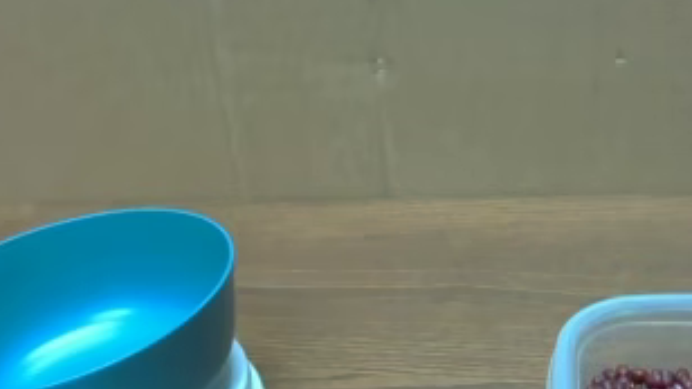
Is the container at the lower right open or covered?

Open

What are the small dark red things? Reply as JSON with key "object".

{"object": "small dark red beads or beans"}

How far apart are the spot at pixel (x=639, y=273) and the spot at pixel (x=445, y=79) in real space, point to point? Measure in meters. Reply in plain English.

Approximately 0.221 metres.

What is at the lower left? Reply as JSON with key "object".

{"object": "blue bowl or cup"}

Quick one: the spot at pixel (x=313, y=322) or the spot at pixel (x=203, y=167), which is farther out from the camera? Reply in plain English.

Probably the spot at pixel (x=203, y=167).

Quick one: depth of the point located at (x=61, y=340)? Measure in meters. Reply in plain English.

Roughly 0.409 metres.

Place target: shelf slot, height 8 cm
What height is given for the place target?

The place target's height is given as 8 cm.

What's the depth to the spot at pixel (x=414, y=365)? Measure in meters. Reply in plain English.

Roughly 0.421 metres.

